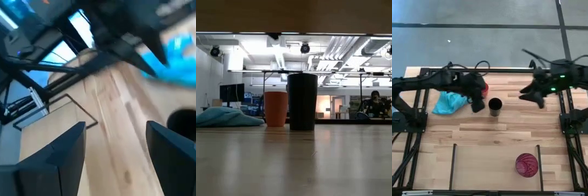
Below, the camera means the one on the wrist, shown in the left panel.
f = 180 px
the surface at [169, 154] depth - 75mm
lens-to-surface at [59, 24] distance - 962mm
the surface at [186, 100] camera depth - 494mm
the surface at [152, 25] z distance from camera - 281mm
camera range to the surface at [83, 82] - 760mm
